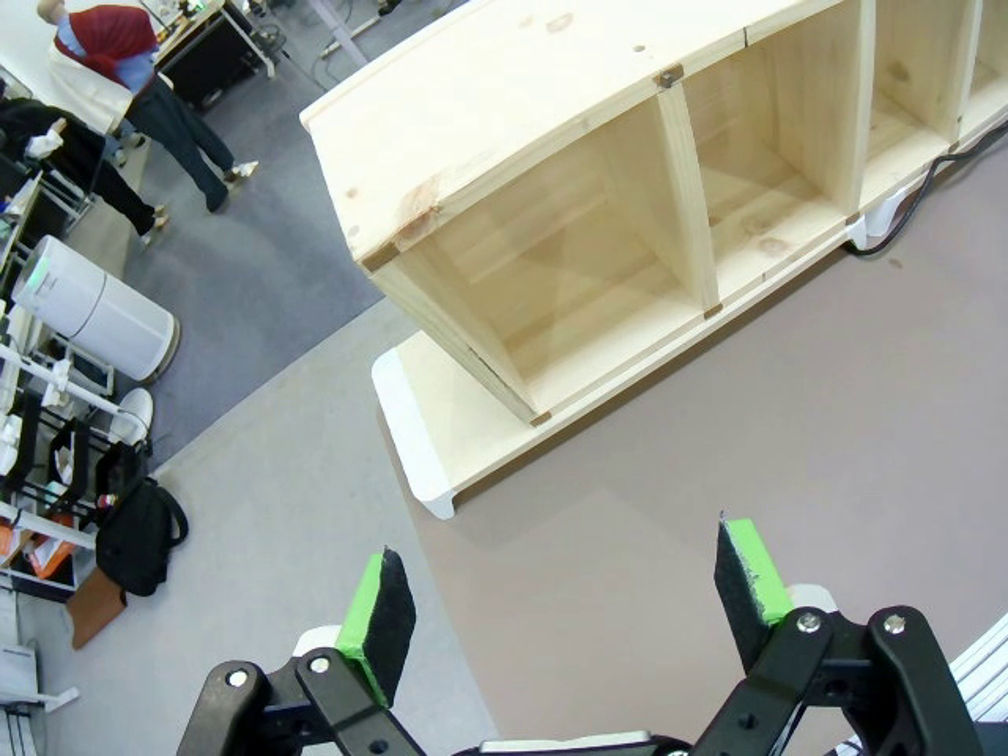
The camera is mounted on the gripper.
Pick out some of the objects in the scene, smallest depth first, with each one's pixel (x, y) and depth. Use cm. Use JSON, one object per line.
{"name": "wooden shelf unit", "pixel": [922, 46], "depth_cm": 39.9}
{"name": "wooden shelf unit", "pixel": [777, 123], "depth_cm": 49.2}
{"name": "black backpack", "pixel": [134, 544], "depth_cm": 184.6}
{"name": "white air purifier", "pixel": [82, 303], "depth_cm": 191.8}
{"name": "brown cardboard piece", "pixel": [98, 600], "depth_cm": 192.0}

